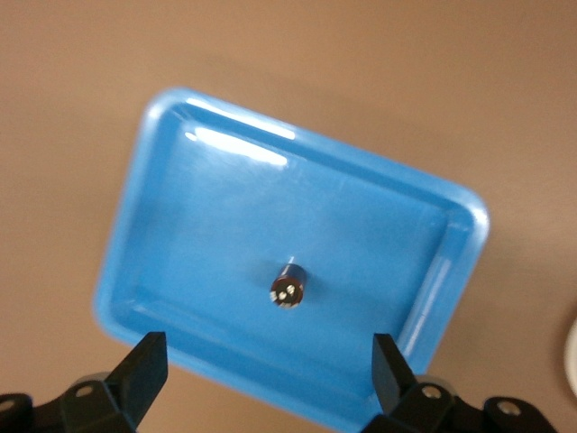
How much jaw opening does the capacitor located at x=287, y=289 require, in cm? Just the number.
2.8
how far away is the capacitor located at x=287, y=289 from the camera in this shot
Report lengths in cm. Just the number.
30.7
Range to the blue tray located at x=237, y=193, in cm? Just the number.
35.0
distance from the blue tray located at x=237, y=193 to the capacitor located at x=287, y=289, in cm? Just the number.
10.9
